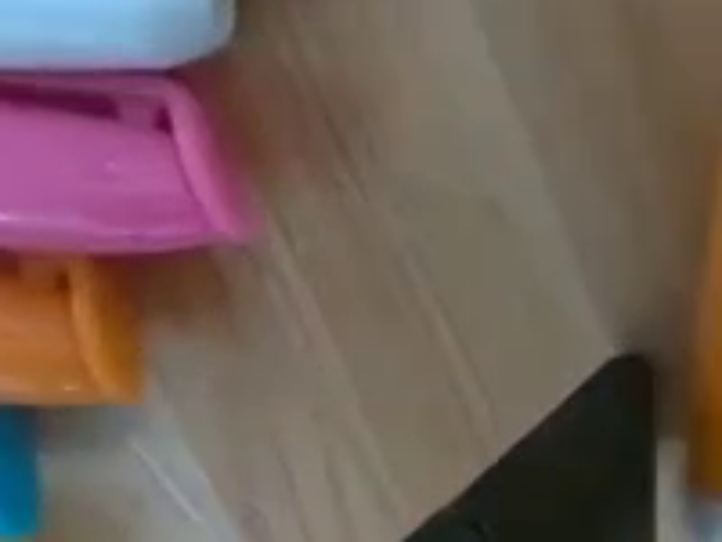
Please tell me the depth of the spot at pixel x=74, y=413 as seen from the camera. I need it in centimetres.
10.4 centimetres.
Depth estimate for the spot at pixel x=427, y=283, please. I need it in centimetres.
8.8 centimetres.
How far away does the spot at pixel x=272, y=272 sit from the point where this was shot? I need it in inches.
3.6 inches.
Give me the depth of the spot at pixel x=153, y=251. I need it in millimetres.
95 millimetres.
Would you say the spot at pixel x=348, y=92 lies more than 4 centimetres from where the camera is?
Yes.
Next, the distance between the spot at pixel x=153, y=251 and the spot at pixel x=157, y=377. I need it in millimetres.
11 millimetres.
